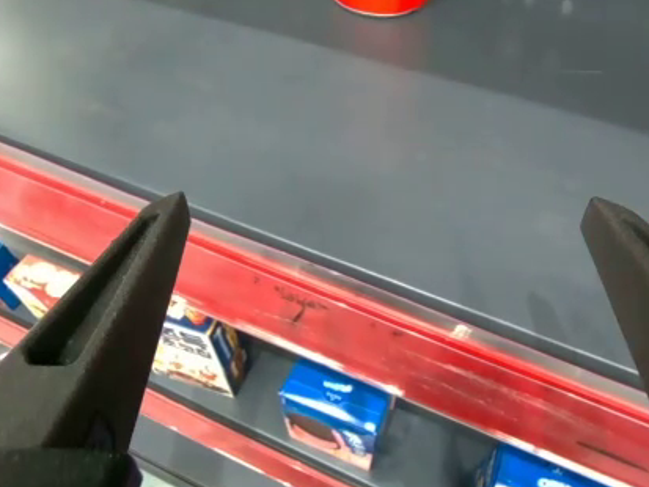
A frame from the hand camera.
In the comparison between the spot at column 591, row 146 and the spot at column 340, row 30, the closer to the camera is the spot at column 591, row 146.
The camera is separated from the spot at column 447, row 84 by 27.3 cm.
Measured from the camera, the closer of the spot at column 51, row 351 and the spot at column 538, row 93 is the spot at column 51, row 351.
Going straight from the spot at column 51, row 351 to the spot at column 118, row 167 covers 18.1 cm.
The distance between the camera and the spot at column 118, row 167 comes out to 24.7 cm.
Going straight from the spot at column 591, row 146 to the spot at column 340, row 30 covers 15.8 cm.
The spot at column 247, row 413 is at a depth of 54.4 cm.
